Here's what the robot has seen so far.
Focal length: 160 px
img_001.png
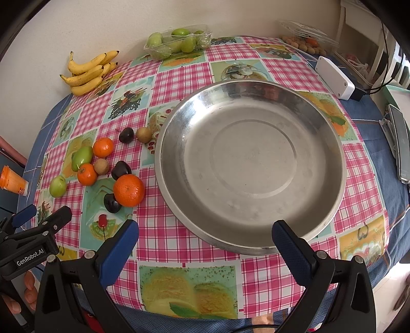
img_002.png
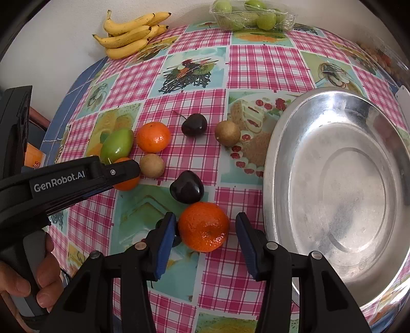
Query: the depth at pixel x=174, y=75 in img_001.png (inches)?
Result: 11.3
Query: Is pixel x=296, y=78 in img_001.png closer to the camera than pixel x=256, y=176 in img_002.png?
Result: Nope.
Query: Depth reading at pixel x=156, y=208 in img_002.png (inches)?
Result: 6.2
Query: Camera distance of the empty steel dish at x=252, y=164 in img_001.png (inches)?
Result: 7.3
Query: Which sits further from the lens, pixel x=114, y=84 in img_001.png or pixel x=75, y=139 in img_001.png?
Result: pixel x=114, y=84 in img_001.png
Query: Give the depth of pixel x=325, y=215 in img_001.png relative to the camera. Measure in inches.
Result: 4.7
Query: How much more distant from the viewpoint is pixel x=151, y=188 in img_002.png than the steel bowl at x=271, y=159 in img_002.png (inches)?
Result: 2.2
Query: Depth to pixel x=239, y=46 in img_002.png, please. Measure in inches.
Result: 7.8
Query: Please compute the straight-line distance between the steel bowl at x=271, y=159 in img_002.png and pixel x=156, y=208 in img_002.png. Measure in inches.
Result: 4.7
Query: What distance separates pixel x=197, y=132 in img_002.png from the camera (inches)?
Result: 6.0
